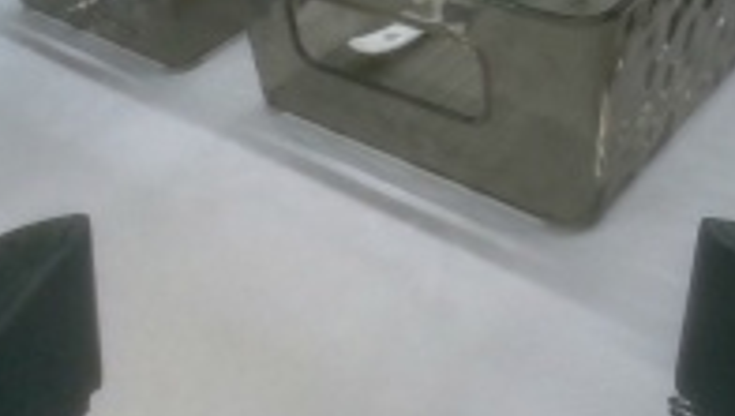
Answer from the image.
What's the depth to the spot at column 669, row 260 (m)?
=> 0.251 m
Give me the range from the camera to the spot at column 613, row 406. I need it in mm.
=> 214 mm
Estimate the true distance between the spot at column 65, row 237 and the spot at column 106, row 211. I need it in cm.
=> 22.7 cm
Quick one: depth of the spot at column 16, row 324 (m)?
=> 0.071 m
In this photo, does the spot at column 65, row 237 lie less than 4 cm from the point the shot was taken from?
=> no
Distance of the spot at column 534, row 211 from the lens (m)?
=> 0.267 m
